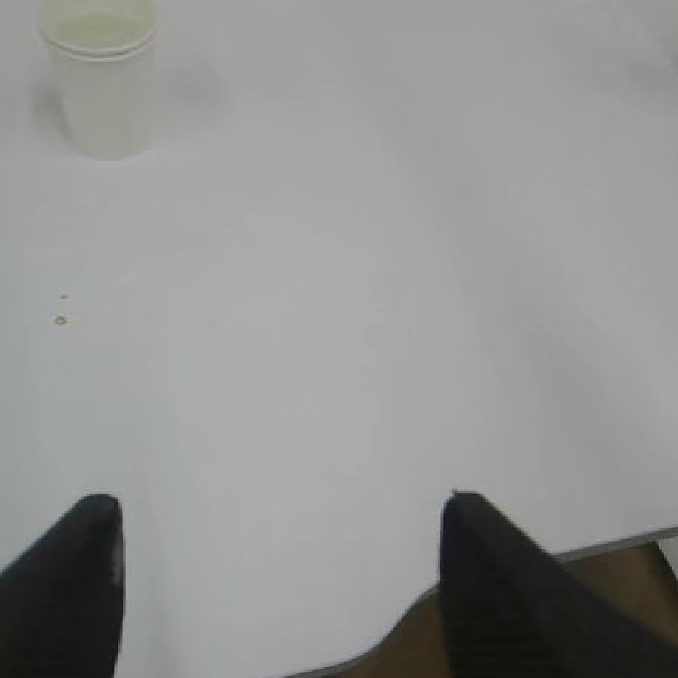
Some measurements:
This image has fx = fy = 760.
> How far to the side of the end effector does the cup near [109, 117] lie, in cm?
About 10.8 cm left.
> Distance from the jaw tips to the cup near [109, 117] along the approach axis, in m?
0.410 m forward.
